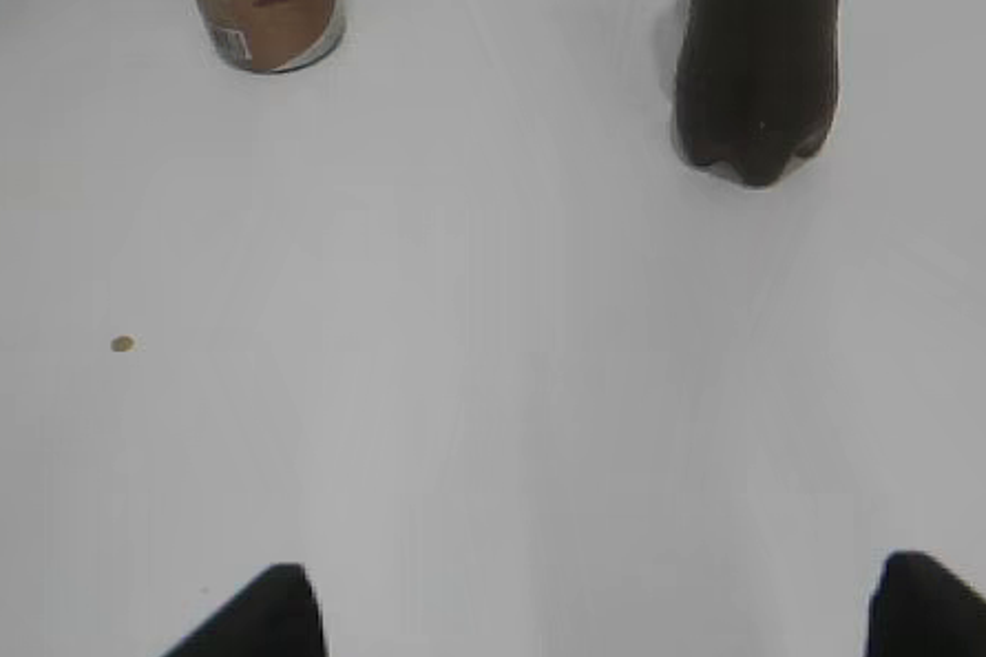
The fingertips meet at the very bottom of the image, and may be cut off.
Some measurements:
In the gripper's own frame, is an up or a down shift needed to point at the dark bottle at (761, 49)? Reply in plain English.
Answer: In the tool frame, pointing straight at the dark bottle at (761, 49) requires the gripper to move up.
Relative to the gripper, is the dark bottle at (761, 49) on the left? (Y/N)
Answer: N.
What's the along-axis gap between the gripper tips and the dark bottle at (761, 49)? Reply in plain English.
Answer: The forward offset of the dark bottle at (761, 49) from the gripper's fingertips along the gripper's pointing direction is 0.268 meters.
